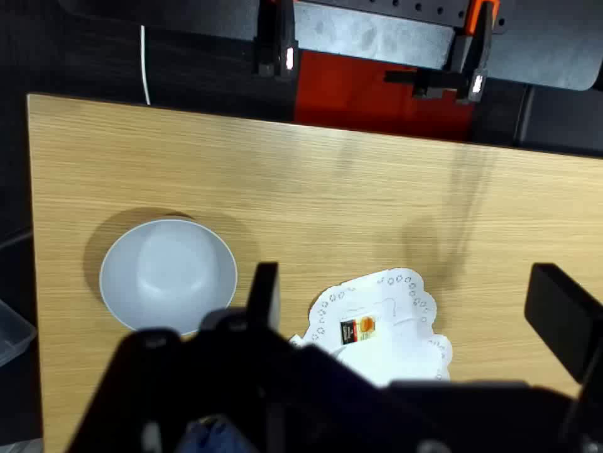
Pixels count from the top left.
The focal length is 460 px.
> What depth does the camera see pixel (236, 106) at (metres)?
1.322 metres
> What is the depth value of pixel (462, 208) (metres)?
0.752 metres
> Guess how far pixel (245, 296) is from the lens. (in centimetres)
71.0 centimetres
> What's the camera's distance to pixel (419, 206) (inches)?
28.7 inches
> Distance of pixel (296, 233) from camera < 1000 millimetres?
yes
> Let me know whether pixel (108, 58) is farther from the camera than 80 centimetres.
yes
